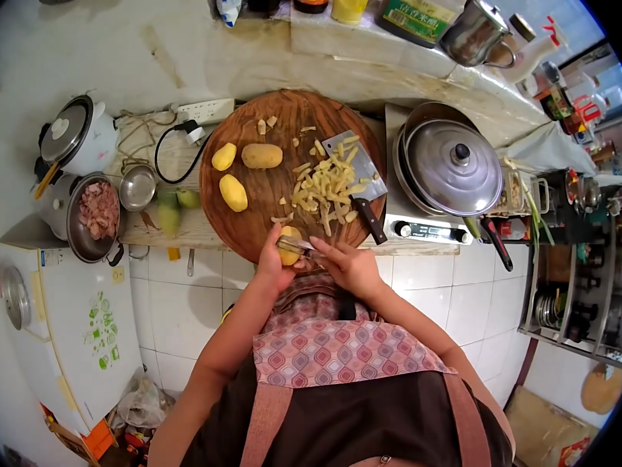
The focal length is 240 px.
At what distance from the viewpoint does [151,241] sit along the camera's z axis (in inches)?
22.82

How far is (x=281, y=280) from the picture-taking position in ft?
1.371

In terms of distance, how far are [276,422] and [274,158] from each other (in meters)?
0.493

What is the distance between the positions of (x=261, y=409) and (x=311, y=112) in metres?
0.610

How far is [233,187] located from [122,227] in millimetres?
400

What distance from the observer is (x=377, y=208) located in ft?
1.901

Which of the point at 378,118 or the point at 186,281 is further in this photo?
the point at 186,281

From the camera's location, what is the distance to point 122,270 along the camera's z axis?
103.1 cm

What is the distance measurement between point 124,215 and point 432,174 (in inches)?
34.91

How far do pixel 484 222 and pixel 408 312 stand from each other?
35.9 cm

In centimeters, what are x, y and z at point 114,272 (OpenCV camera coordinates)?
(-106.5, 21.7, 97.0)

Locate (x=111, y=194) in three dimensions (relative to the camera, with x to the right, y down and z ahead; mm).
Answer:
(-589, -115, 522)

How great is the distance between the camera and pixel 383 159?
1.950 feet

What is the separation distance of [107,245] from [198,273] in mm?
706

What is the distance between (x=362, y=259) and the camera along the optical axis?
0.393m

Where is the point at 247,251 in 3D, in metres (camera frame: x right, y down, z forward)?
(-0.149, 0.043, 0.549)

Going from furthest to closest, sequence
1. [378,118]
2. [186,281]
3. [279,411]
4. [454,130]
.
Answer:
[186,281] → [378,118] → [454,130] → [279,411]

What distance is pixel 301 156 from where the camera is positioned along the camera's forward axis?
567 mm

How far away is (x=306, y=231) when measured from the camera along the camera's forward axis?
563 millimetres

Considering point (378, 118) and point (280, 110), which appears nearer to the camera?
point (280, 110)

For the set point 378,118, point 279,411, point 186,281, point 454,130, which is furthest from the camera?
point 186,281

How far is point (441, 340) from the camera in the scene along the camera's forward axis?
1.143ft
